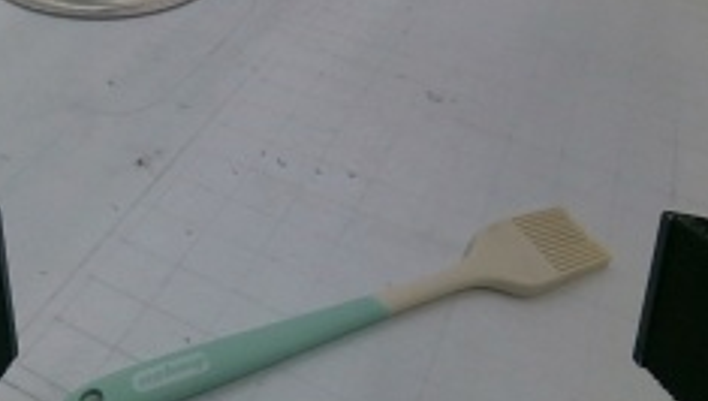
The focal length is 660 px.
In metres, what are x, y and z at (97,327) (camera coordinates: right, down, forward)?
(-0.085, 0.042, 0.209)

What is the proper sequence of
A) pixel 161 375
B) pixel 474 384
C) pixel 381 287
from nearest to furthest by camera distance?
pixel 161 375 < pixel 474 384 < pixel 381 287

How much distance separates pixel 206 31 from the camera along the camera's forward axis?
0.341 meters

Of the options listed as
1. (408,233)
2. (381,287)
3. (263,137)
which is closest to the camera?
(381,287)

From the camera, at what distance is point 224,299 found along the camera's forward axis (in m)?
0.226

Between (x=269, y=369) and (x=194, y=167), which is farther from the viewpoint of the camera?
(x=194, y=167)

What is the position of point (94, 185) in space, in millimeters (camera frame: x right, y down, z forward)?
(-104, -6, 252)

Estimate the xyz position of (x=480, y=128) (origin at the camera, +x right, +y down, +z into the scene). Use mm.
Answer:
(58, -34, 318)

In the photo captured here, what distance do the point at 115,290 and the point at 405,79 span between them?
0.184 meters

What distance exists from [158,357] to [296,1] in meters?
0.242

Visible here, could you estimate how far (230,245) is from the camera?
24.3 centimetres

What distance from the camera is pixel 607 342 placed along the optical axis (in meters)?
0.242

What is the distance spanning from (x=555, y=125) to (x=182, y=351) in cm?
21.3

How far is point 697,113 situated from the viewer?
0.355 metres

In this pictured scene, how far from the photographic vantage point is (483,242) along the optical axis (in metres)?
0.260

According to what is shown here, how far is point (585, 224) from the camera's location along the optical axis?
283mm

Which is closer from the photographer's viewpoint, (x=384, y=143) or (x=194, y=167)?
(x=194, y=167)

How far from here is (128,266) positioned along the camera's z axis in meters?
0.228

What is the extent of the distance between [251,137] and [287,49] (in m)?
0.073

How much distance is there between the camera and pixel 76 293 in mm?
216

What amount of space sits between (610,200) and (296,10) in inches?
7.51

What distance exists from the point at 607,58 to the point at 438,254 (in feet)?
0.620

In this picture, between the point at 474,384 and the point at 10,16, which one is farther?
the point at 10,16
